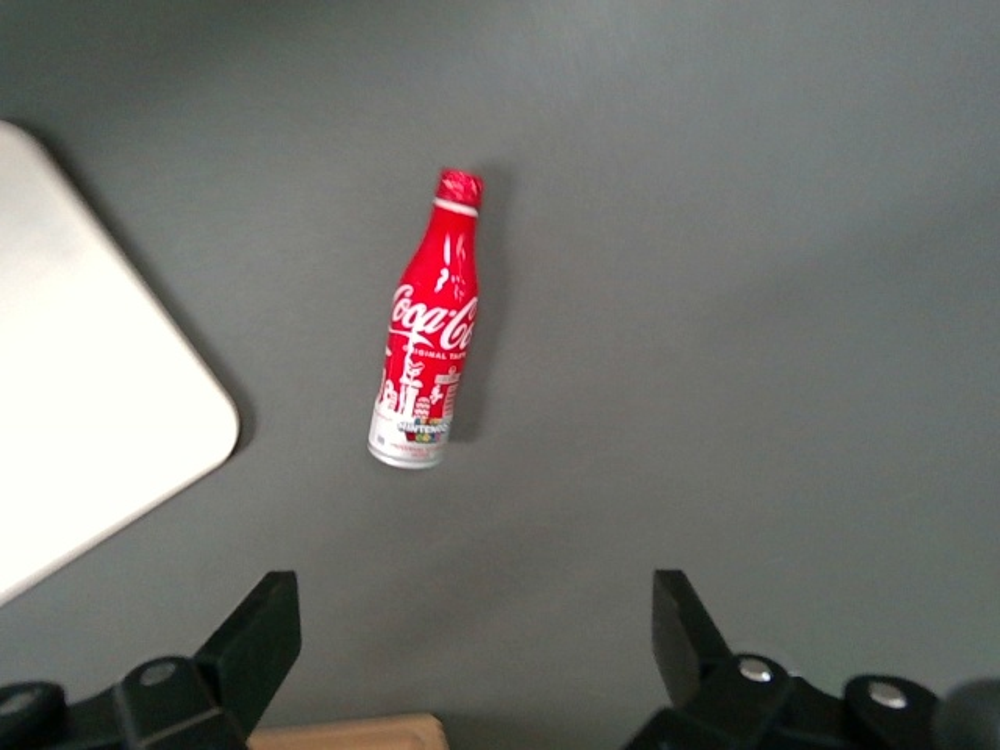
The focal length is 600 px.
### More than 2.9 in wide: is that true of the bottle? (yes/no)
No.

